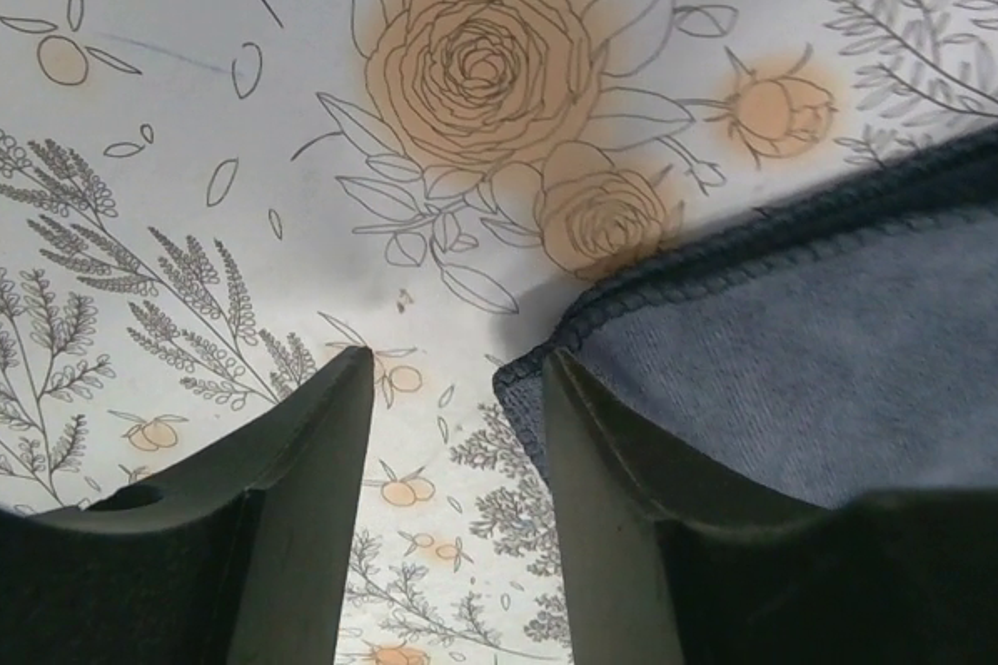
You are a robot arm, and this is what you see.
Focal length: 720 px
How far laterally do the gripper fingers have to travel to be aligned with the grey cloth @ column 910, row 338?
10 centimetres right.
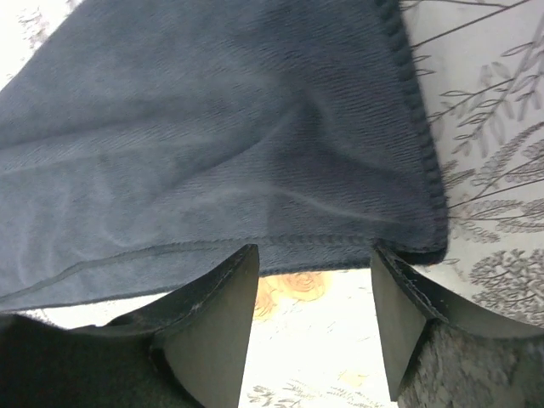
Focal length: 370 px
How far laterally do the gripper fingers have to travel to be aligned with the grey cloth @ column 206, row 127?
5 centimetres left.
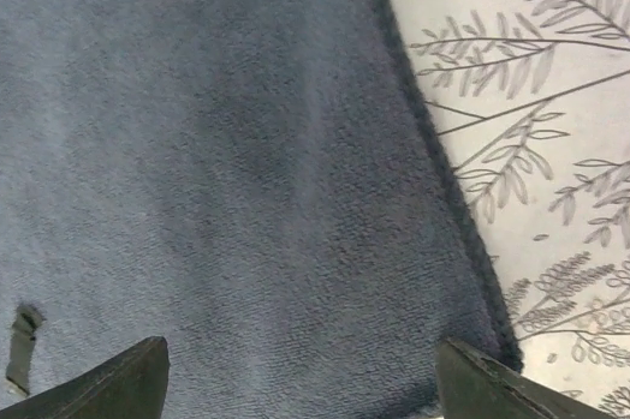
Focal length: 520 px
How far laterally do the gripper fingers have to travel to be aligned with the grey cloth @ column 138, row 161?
5 centimetres left.
